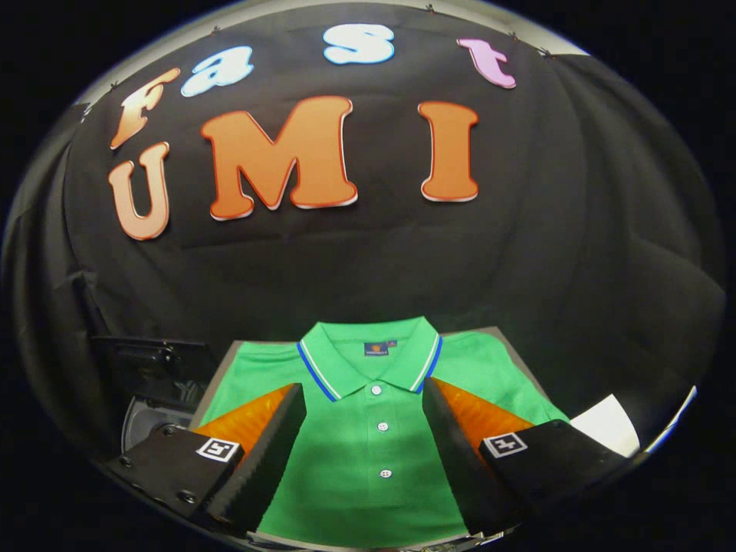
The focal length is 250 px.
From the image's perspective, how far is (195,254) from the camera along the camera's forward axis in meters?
0.566

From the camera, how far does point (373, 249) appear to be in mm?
608

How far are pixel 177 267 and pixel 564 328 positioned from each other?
4.637 feet

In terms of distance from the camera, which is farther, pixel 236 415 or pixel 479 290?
pixel 479 290

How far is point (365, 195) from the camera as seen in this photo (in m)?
0.546

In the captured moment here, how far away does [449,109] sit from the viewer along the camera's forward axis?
1.491ft

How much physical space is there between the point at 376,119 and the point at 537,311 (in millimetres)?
878

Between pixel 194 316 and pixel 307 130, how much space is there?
712 millimetres

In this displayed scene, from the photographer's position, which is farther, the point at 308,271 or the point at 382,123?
the point at 308,271

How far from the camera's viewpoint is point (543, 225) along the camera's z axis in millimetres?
610

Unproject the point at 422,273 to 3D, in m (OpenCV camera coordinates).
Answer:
(0.146, -0.008, 0.647)

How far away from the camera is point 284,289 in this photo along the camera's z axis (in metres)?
0.635

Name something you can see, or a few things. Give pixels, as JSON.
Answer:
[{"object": "green polo shirt", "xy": [369, 429]}, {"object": "washing machine", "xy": [154, 383]}]

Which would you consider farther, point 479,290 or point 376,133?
point 479,290

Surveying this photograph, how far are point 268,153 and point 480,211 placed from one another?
1.807 ft

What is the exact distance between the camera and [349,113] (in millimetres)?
450

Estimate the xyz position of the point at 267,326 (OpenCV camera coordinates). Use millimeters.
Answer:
(-300, 175, 686)

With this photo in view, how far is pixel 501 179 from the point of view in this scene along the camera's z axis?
0.547m
